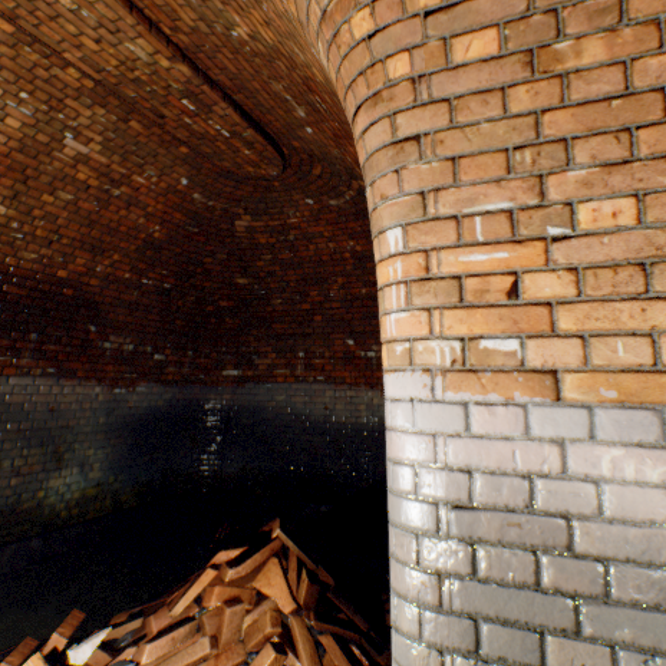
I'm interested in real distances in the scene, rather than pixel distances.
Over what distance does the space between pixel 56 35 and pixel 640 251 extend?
390 centimetres

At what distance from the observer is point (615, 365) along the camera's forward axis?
120 centimetres

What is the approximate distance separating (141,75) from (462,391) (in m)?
3.67

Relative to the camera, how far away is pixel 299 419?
7.09 m

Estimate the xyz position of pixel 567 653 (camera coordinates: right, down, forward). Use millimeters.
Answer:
(578, 778, 1213)

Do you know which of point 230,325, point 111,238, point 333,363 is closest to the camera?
point 111,238

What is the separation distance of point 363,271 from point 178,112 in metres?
3.26

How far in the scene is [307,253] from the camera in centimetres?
659

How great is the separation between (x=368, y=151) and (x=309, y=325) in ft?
18.2

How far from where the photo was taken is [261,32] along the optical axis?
2662mm

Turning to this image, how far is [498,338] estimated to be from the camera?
4.32 ft

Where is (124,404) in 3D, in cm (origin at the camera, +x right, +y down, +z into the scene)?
(-277, 90, 626)

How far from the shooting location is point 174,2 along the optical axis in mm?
2825

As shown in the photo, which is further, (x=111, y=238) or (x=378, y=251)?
(x=111, y=238)

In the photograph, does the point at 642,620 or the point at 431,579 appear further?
the point at 431,579

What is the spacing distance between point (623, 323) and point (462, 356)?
16.6 inches

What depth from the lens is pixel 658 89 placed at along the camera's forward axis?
3.78 feet

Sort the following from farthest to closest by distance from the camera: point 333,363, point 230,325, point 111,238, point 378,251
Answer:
1. point 230,325
2. point 333,363
3. point 111,238
4. point 378,251

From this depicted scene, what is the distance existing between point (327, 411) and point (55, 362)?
11.7 feet

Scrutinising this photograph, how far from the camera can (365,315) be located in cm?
669

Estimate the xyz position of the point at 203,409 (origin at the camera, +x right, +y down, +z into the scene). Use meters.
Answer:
(-2.06, 1.17, 7.48)

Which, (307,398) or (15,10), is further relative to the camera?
(307,398)

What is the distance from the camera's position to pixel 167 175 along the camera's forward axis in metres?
5.17
